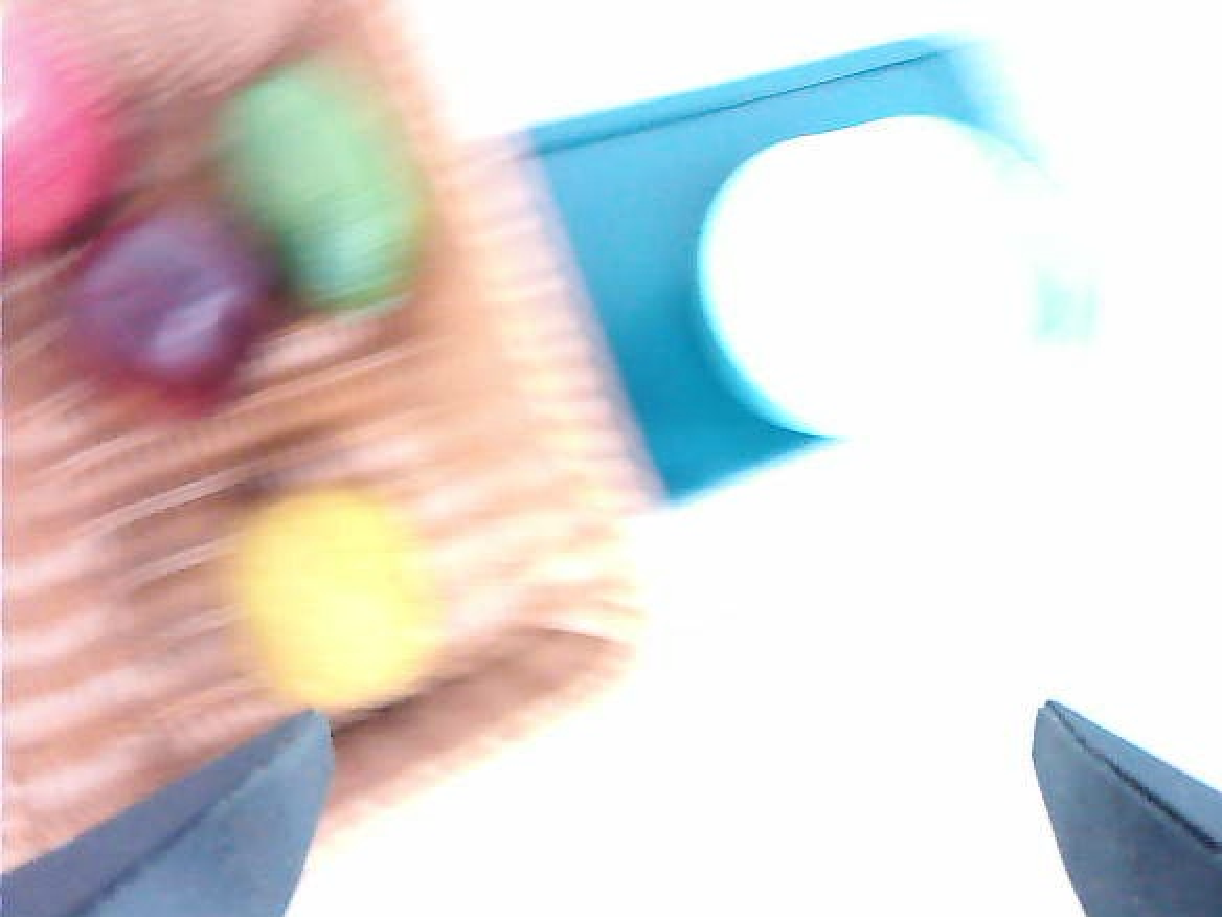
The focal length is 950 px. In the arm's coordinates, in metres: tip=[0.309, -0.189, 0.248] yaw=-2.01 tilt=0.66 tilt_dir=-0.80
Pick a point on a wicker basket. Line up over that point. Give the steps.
Wicker basket: pixel (463, 403)
Where the gripper would land: (522, 746)
Gap right in the picture ≈ -0.027 m
Gap up in the picture ≈ 0.120 m
Picture right, in the arm's axes = (cos(yaw), sin(yaw)) = (cos(-2.01), sin(-2.01)) = (-0.425, -0.905)
Picture up, in the arm's axes = (-sin(yaw), cos(yaw)) = (0.905, -0.425)
Move = gap right × picture right + gap up × picture up = -0.027 × (-0.425, -0.905) + 0.120 × (0.905, -0.425) = (0.120, -0.027) m
Target = tip + move = (0.309, -0.189) + (0.120, -0.027) = (0.429, -0.216) m
Length of the move = √(0.120² + (-0.027)²) = 0.123 m
Lined up before the move (within 0.02 m)? 0.123 ≥ 0.02, so no
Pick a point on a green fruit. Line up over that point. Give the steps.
Green fruit: pixel (319, 168)
Where the gripper would land: (522, 746)
Gap right in the picture ≈ -0.073 m
Gap up in the picture ≈ 0.170 m
Picture right, in the arm's axes = (cos(yaw), sin(yaw)) = (cos(-2.01), sin(-2.01)) = (-0.425, -0.905)
Picture up, in the arm's axes = (-sin(yaw), cos(yaw)) = (0.905, -0.425)
Move = gap right × picture right + gap up × picture up = -0.073 × (-0.425, -0.905) + 0.170 × (0.905, -0.425) = (0.185, -0.006) m
Target = tip + move = (0.309, -0.189) + (0.185, -0.006) = (0.494, -0.195) m
Length of the move = √(0.185² + (-0.006)²) = 0.185 m
Lined up before the move (within 0.02 m)? 0.185 ≥ 0.02, so no
